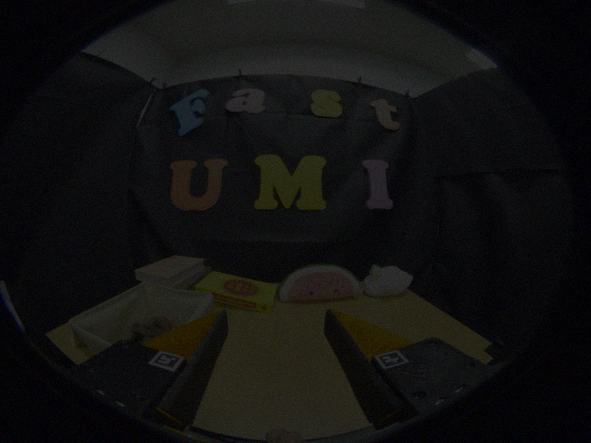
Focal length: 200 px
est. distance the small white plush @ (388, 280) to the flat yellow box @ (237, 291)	53.1 cm.
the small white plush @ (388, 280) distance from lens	63.7 cm.
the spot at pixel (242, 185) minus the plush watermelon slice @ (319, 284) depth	33.0 cm.
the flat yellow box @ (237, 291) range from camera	60.3 cm.
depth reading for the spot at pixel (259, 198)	96.9 cm.
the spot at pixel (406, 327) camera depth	41.9 cm.
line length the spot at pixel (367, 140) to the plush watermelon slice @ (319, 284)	90.2 cm.
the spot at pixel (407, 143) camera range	97.2 cm.
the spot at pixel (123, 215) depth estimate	80.7 cm.
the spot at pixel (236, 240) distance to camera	95.4 cm.
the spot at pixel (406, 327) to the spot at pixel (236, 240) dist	85.1 cm.
